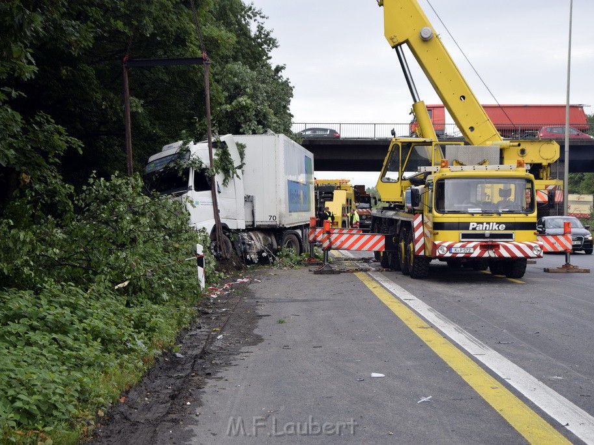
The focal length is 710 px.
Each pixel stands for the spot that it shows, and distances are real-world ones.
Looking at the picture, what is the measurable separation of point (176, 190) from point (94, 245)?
7.34 metres

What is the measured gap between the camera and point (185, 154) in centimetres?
1732

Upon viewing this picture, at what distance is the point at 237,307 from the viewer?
37.2 feet

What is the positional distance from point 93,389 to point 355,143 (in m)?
42.1

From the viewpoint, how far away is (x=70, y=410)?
4972 millimetres

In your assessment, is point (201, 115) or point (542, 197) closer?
point (542, 197)

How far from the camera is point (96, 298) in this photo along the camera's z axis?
8863 millimetres

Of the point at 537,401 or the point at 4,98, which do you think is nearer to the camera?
the point at 537,401

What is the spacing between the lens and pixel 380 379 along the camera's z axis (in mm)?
6354

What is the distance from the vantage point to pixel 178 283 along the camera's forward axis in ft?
37.9

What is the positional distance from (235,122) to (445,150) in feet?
32.8

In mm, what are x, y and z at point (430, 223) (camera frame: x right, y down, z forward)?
(2789, 27, 14843)

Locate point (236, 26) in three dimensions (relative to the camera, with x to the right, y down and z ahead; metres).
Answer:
(-3.35, -10.83, 38.97)

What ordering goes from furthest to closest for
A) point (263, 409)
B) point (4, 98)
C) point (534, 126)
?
1. point (534, 126)
2. point (4, 98)
3. point (263, 409)

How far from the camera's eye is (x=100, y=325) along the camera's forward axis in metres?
7.17

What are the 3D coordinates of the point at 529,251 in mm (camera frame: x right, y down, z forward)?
(4783, 605, 14601)

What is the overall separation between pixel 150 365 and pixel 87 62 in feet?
43.3

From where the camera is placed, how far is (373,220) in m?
21.6

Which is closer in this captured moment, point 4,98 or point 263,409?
point 263,409

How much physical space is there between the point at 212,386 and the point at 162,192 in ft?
38.8

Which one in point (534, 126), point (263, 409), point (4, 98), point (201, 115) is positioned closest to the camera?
point (263, 409)

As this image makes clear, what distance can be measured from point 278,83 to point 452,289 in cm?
2835

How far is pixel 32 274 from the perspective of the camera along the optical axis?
867 centimetres
